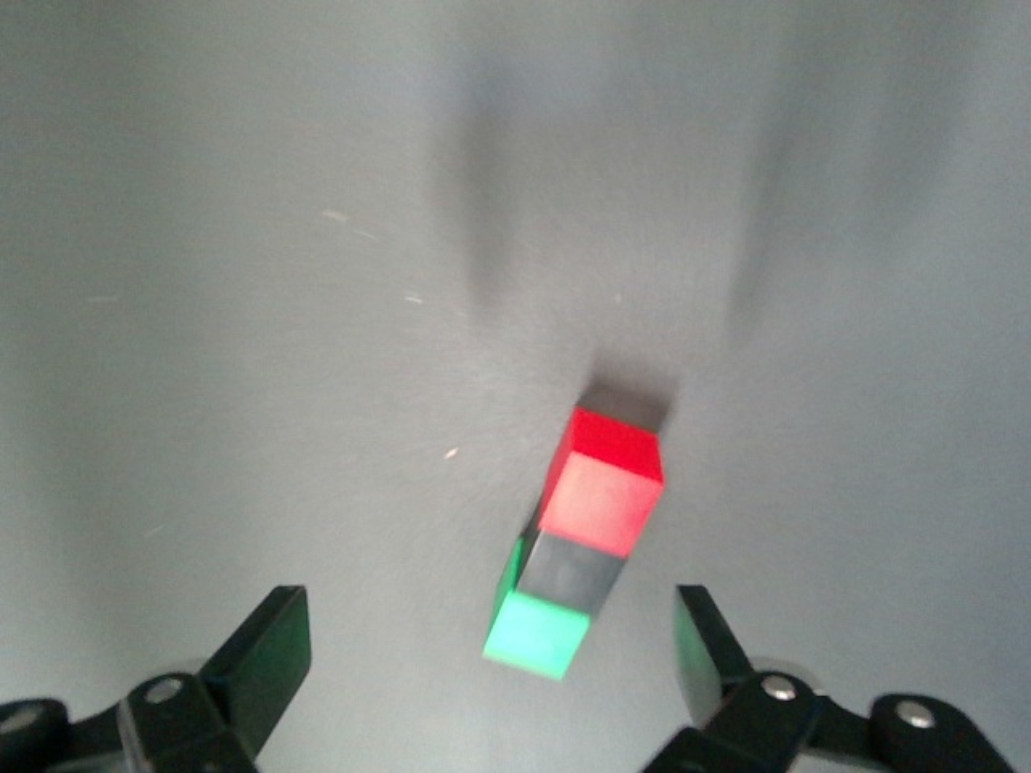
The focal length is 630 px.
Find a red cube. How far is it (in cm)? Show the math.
Location: (603, 487)
Edge pixels: (583, 543), (624, 424)
Apparent size = √((624 - 583)² + (543 - 424)²) = 126 px
Actual size ≈ 4.8 cm
Depth = focal length × actual size / apparent size = 630 × 4.8 / 126 = 24.0 cm
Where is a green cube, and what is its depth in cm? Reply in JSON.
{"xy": [535, 635], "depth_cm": 25.9}
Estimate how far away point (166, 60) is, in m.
0.21
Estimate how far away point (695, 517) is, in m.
0.26
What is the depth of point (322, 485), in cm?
27.6
